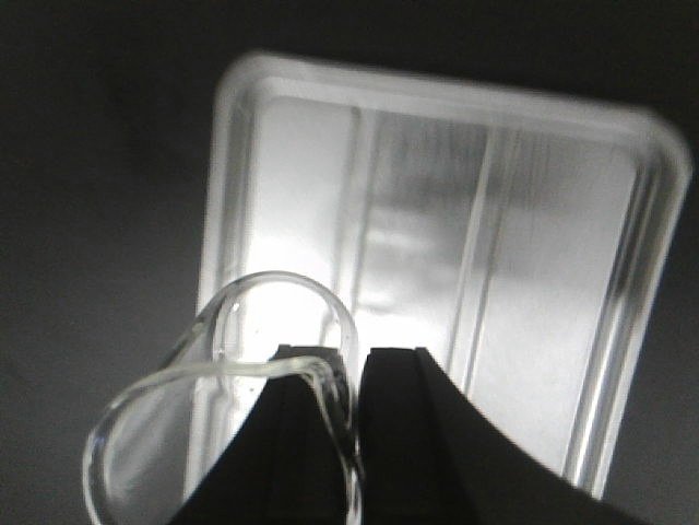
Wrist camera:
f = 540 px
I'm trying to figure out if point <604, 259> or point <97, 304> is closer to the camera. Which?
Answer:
Point <604, 259>
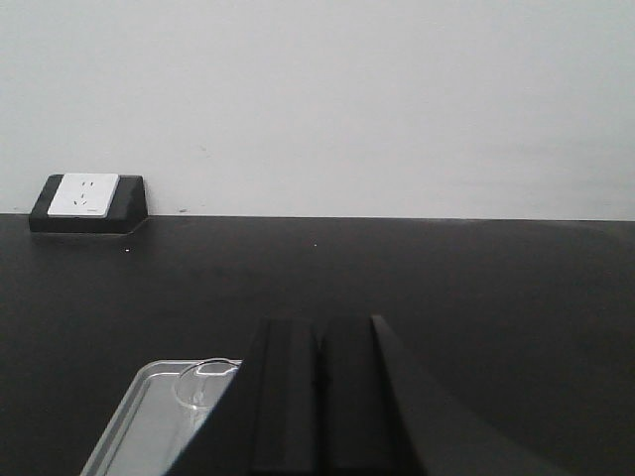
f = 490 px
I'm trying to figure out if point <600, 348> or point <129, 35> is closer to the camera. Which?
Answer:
Point <600, 348>
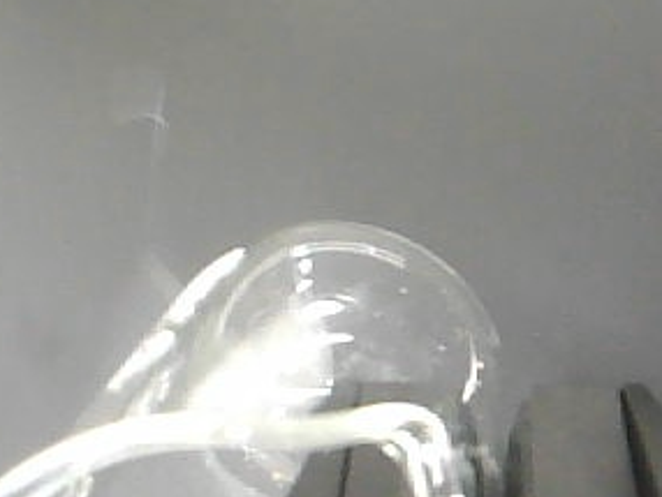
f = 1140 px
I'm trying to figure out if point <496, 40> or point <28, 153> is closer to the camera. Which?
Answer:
Point <496, 40>
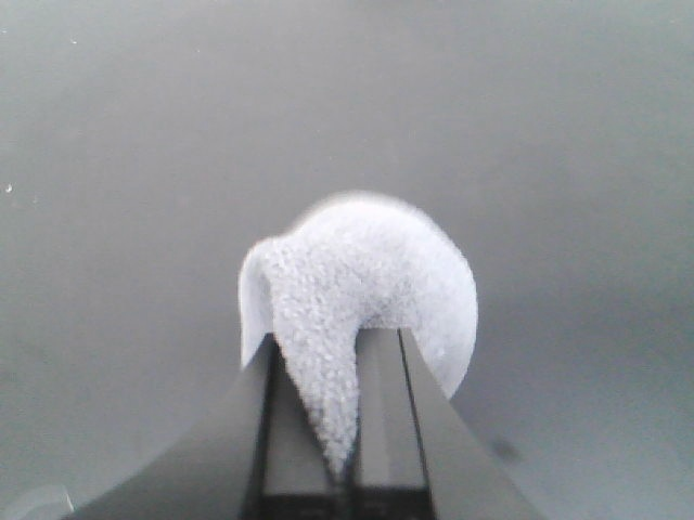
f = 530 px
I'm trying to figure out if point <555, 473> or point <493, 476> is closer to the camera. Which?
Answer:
Point <493, 476>
